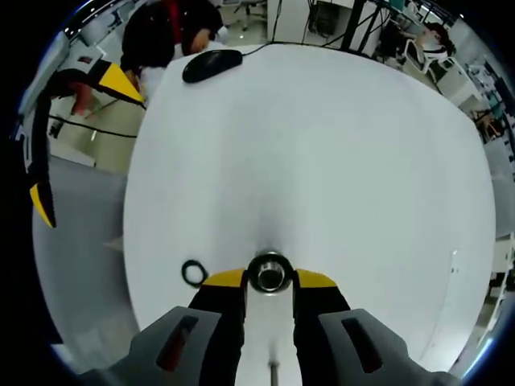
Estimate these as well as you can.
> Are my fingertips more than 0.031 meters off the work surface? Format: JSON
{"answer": true}
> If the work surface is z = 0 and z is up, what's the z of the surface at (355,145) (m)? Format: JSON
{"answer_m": 0.00}
